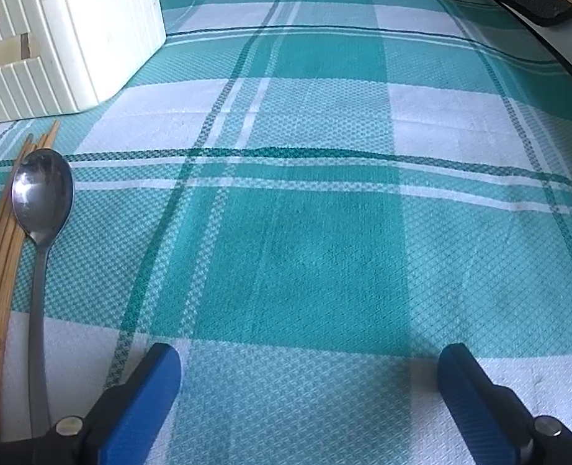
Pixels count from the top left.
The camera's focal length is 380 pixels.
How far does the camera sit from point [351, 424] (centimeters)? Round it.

10 cm

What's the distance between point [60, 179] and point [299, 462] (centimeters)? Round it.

16 cm

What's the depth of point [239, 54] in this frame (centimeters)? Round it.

26 cm

